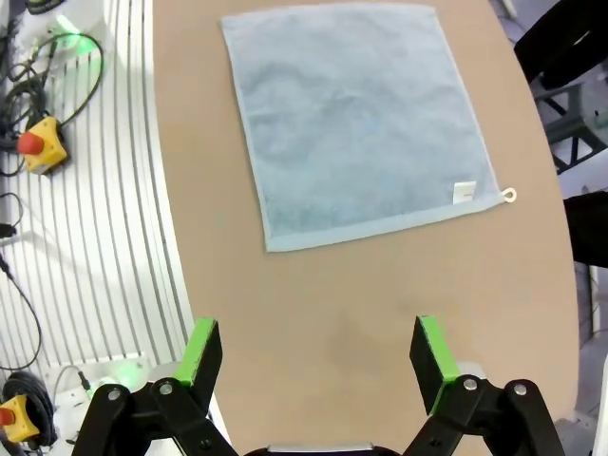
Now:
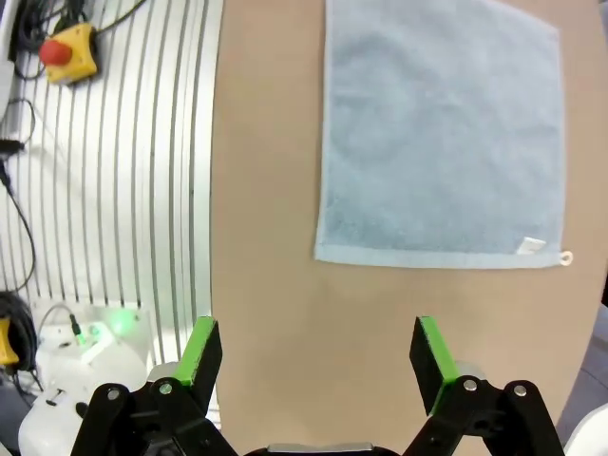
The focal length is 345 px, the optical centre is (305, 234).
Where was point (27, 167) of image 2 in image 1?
[21, 252]
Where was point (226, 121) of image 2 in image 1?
[171, 160]
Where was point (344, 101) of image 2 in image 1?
[260, 121]
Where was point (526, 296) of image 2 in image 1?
[483, 239]
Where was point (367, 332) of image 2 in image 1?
[336, 309]
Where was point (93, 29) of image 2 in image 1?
[58, 122]
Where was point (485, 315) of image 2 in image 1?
[448, 267]
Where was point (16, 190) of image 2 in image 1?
[15, 274]
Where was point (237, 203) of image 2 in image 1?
[192, 222]
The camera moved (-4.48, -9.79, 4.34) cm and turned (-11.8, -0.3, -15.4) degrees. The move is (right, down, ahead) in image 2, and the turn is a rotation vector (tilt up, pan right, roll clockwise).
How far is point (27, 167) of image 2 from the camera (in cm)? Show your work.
Match in image 1: (21, 252)
Lens distortion: too large to triangulate
Depth ≈ 43.4 cm
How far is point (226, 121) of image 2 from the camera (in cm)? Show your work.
Match in image 1: (171, 160)
Lens distortion: too large to triangulate
Depth ≈ 32.6 cm
